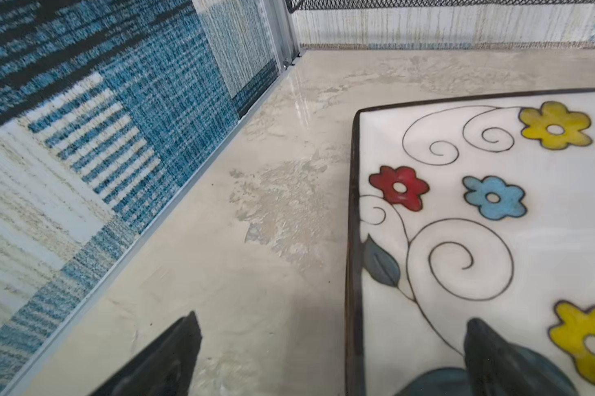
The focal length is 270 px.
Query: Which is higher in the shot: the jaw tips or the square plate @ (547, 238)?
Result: The square plate @ (547, 238)
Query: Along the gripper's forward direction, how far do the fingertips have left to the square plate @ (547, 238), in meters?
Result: Around 0.057 m
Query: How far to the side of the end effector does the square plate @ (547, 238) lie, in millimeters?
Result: 117 mm right
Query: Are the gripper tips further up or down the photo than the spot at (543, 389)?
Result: Up
